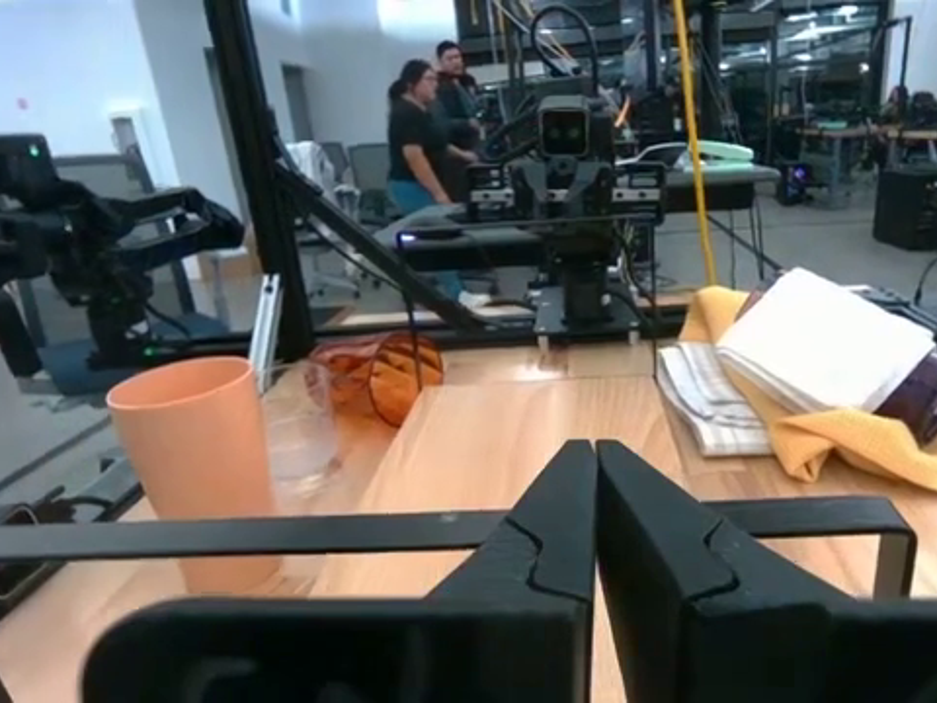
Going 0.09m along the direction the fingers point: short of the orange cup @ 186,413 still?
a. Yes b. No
a
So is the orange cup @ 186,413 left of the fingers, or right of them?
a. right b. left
b
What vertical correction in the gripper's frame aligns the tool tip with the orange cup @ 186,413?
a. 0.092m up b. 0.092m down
b
